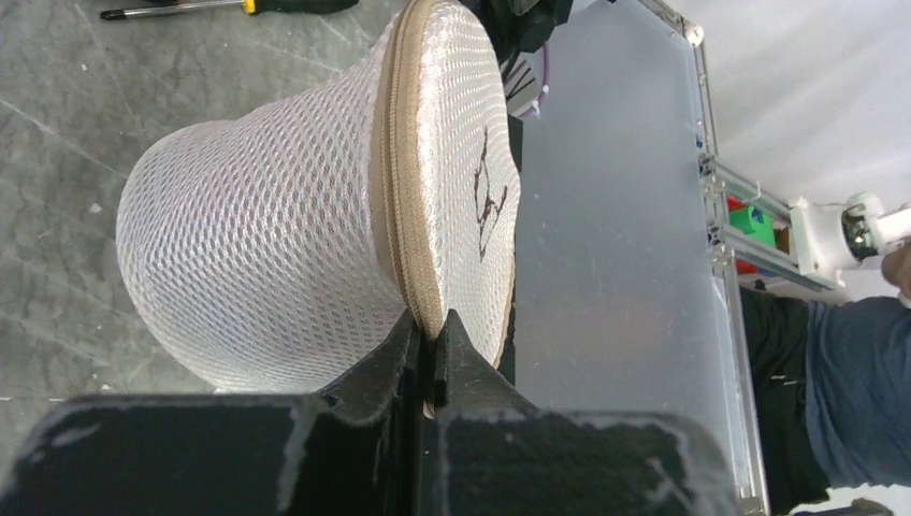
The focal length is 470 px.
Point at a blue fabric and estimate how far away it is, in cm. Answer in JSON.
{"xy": [858, 343], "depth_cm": 78.8}
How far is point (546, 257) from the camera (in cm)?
49.9
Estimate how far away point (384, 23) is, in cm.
45.3
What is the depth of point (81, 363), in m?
0.270
